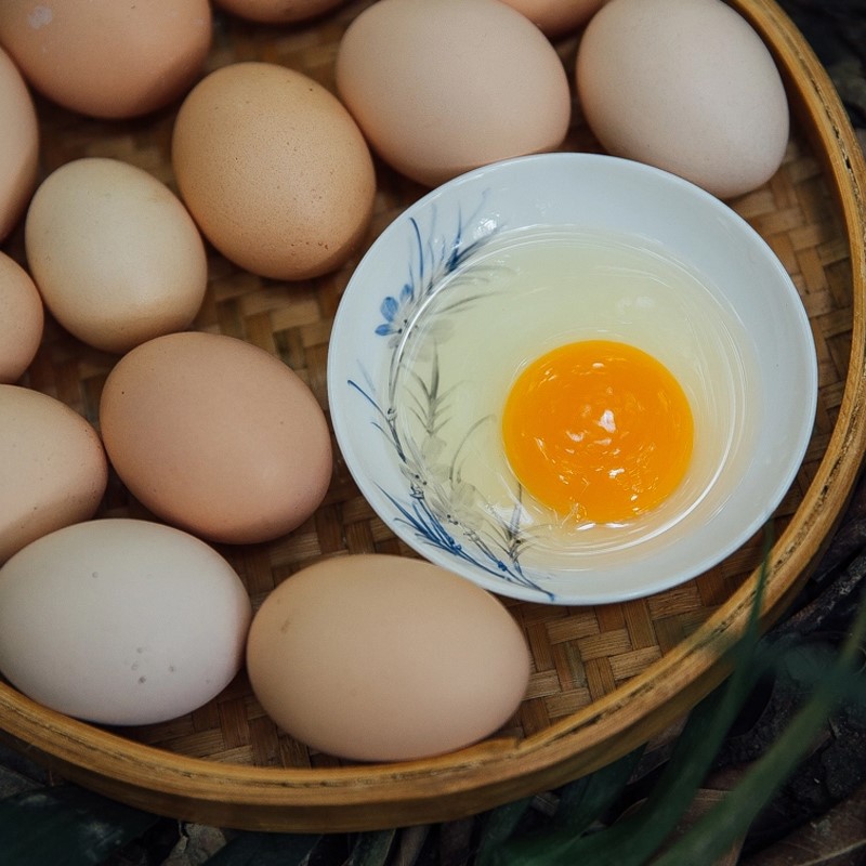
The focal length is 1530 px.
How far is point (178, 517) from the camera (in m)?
0.30
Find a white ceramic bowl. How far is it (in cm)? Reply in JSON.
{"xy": [549, 297], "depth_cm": 33.0}
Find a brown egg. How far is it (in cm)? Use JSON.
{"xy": [385, 658], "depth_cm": 27.9}
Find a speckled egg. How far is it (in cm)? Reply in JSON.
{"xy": [274, 169], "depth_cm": 31.4}
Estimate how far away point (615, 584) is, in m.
0.30
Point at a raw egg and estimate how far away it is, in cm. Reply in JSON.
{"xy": [572, 389], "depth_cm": 31.8}
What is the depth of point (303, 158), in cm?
31.5
